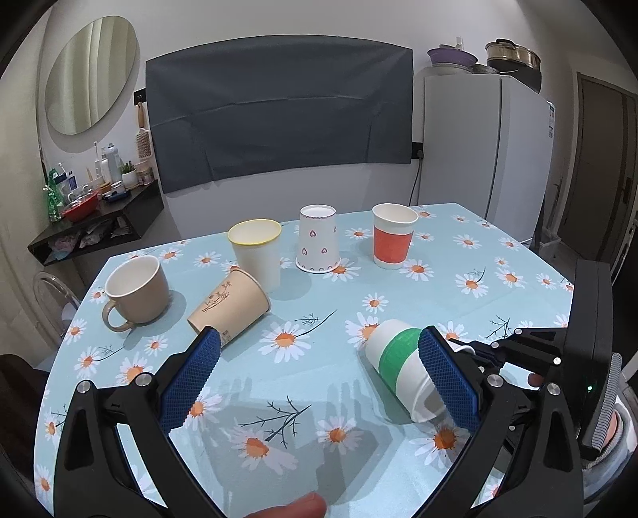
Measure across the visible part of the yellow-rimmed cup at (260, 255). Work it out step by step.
Actual size ≈ 6.0 cm
Edges: (235, 255), (280, 256)
Size in the image = √((280 − 235)² + (256 − 255)²) = 45 px
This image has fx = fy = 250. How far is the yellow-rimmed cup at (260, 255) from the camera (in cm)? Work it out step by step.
Distance from the camera = focal length × actual size / size in the image = 250 × 6.0 / 45 = 33.3 cm
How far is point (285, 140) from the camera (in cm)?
91.0
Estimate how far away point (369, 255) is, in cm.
42.9
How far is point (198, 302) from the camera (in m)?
0.331
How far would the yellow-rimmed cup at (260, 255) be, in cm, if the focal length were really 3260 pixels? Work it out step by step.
Distance from the camera = focal length × actual size / size in the image = 3260 × 6.0 / 45 = 434.7 cm
